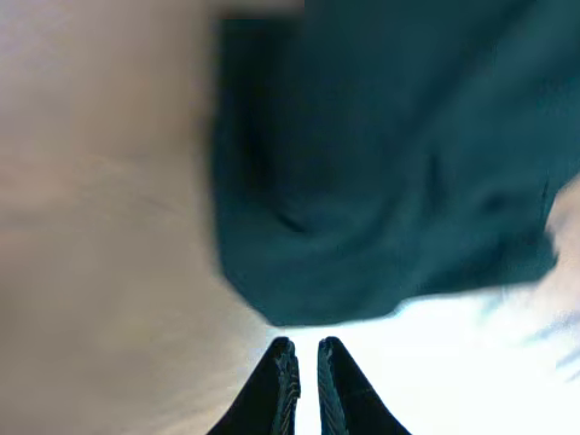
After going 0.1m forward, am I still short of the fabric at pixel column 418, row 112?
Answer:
Yes.
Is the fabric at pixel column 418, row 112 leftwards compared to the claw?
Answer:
No.
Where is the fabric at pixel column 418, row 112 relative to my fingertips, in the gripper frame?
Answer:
0.071m to the right, 0.022m up, 0.184m forward.
